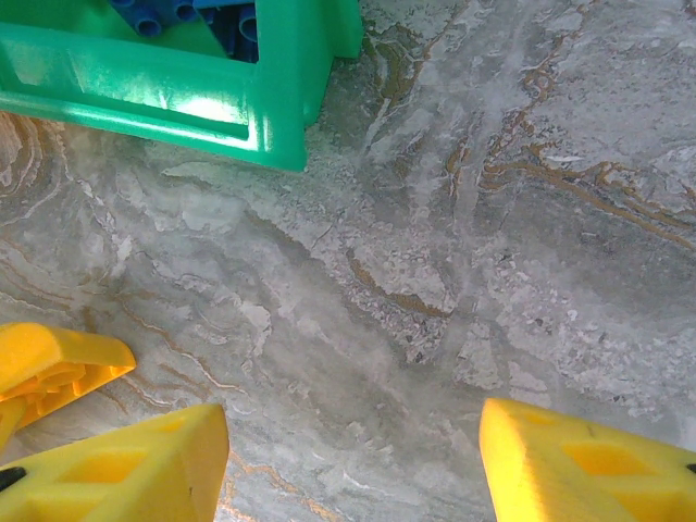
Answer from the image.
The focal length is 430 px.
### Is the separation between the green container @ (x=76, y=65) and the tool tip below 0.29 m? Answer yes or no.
Yes.

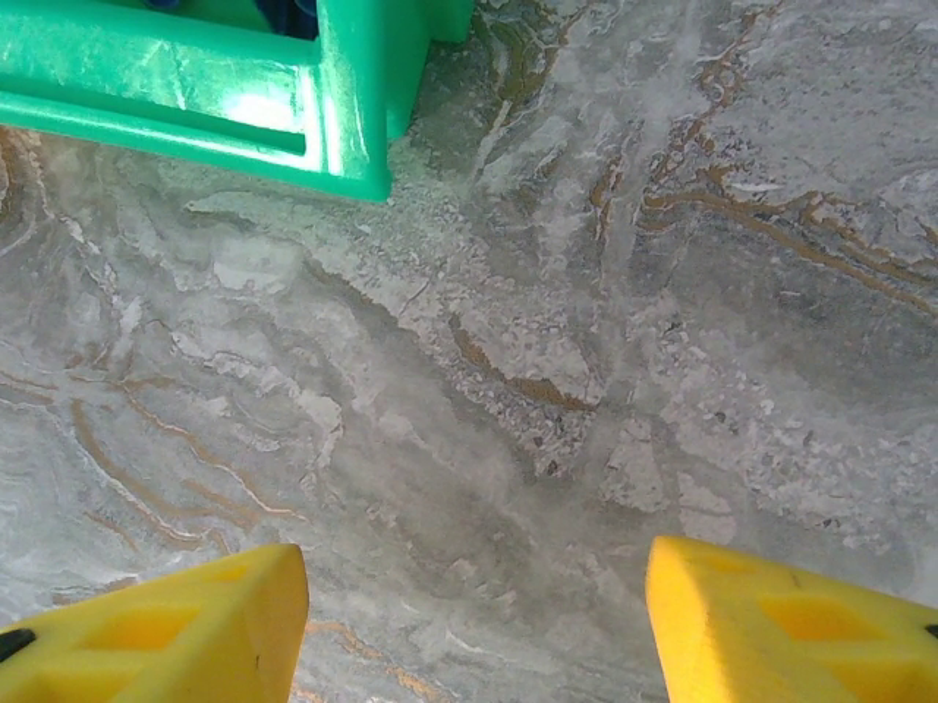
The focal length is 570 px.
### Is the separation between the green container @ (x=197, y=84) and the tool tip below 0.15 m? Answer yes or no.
Yes.

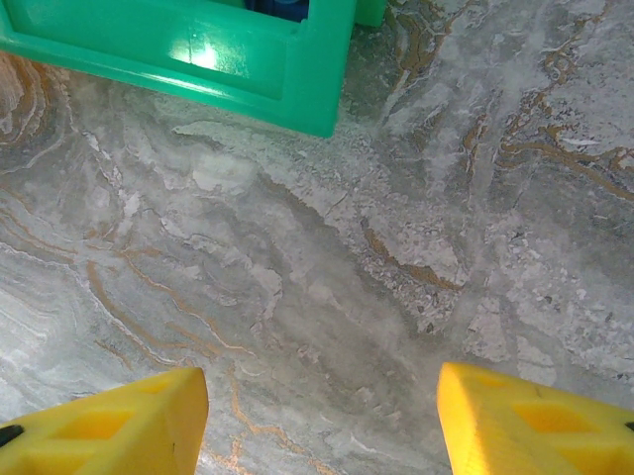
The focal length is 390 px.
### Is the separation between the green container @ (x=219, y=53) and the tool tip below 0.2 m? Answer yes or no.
Yes.

